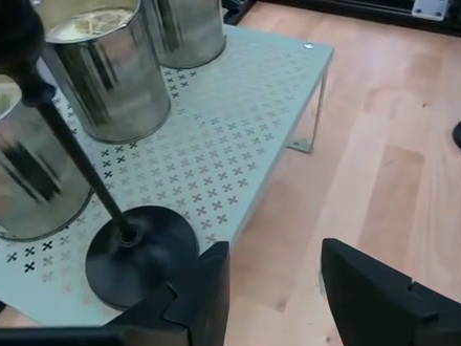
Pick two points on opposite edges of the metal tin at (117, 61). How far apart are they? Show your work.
Actual span ≈ 6.7 cm
Edge pixels: (57, 80), (153, 50)
Span in pixels = √((153 − 57)² + (80 − 50)²) = 101 px
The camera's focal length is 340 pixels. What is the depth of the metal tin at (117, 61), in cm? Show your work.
Depth = focal length × actual span ÷ span in pixels = 340 × 6.7 ÷ 101 = 22.6 cm
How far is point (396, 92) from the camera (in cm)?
49.2
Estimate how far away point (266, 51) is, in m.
0.326
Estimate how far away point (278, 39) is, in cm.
33.8
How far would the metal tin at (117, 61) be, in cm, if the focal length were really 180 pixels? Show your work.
Depth = focal length × actual span ÷ span in pixels = 180 × 6.7 ÷ 101 = 11.9 cm
